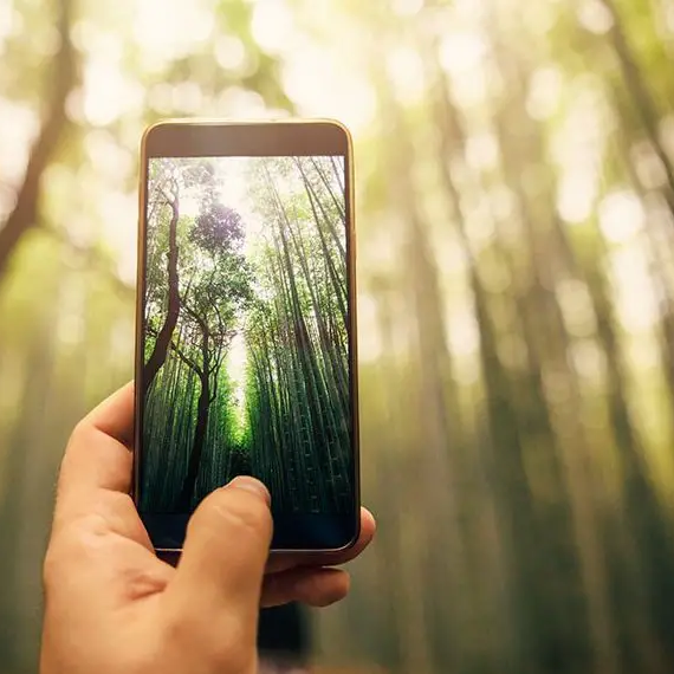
### What's the depth of the smartphone in this frame? Use cm. Roughly is fine.
32

### Measure the width of the smartphone from the image. Use cm. Roughly is fine.
8

### wondering how long the smartphone is
Use cm. Roughly is fine.
15

